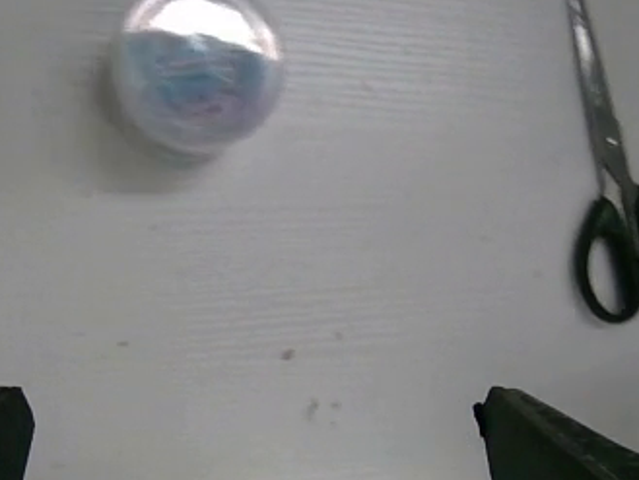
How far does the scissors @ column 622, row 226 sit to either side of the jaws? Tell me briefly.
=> It's 7 inches to the right.
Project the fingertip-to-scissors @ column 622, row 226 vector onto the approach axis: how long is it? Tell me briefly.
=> About 7 inches, forward only.
